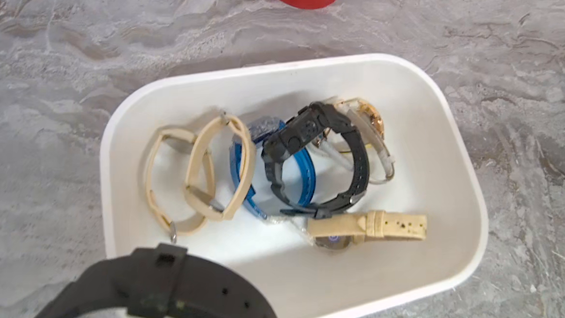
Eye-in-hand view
> Is the 2.1 inches finger gap wide enough to fit the black watch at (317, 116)?
No
> can you tell me if the shallow white tub at (304, 280) is down or up from the black watch in the picture?
Down
